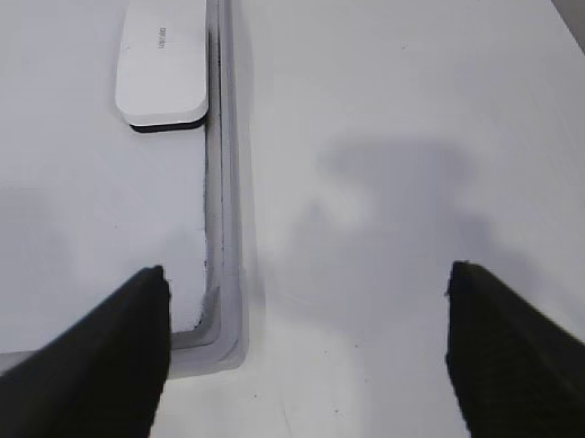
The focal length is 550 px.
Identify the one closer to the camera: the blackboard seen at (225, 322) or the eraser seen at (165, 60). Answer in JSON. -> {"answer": "blackboard"}
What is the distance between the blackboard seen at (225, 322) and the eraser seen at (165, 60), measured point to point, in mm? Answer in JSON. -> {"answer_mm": 197}
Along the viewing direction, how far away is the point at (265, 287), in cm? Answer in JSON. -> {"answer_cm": 33.6}
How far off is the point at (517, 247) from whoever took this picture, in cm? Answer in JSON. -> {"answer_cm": 34.6}
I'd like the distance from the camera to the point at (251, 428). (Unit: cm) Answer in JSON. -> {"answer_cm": 29.4}
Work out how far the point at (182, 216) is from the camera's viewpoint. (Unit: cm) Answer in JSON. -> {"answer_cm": 35.6}
